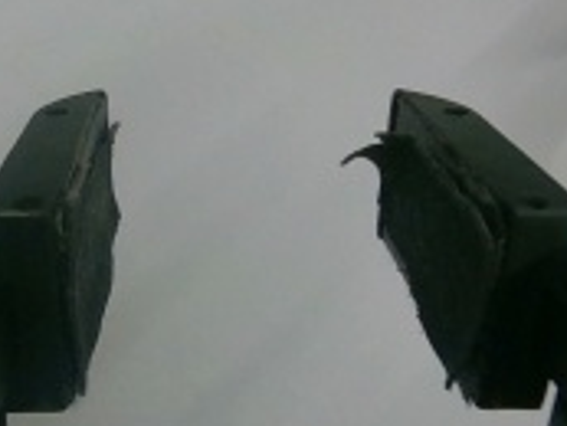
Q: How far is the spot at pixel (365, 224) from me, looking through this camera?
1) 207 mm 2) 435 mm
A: 1
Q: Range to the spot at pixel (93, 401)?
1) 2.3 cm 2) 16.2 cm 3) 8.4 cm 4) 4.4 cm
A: 2
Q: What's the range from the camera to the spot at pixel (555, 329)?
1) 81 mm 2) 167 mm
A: 1
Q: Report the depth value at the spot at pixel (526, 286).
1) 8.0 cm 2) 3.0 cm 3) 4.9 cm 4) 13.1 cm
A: 1
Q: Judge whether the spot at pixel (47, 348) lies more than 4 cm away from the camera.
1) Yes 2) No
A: 1
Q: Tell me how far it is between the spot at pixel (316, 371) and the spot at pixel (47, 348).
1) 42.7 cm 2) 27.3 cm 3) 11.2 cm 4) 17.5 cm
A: 3
